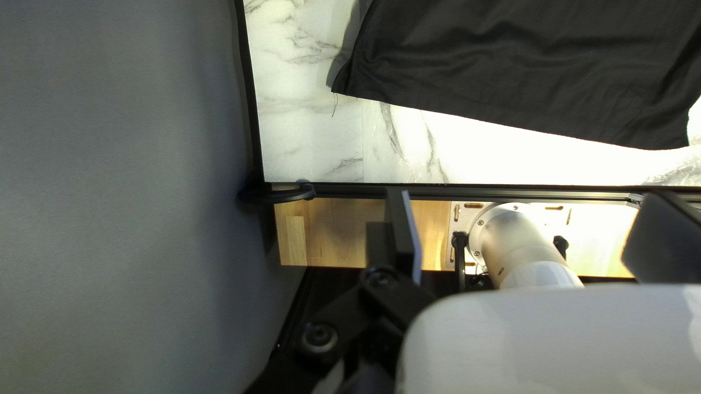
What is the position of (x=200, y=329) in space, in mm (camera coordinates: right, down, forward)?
(-192, 153, 506)

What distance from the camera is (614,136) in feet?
1.794

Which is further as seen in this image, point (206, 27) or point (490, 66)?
point (490, 66)

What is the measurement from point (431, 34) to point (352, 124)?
0.159 metres

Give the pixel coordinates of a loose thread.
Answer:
(334,107)

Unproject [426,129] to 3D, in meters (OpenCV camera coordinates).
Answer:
(0.106, -0.113, 0.575)

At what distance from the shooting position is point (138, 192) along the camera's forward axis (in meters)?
0.380

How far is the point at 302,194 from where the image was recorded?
0.603 metres

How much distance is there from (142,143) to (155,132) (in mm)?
25

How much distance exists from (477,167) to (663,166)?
25.4cm

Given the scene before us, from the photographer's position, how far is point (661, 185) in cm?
57.3

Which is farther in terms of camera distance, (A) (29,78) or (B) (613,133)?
(B) (613,133)

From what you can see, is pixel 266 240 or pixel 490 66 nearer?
pixel 490 66

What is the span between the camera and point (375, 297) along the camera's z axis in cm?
10.2

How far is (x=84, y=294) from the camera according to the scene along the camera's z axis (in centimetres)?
31.9

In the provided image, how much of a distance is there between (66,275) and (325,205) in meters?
0.391

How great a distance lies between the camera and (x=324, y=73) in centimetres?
55.8

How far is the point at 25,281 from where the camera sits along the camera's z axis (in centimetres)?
26.9
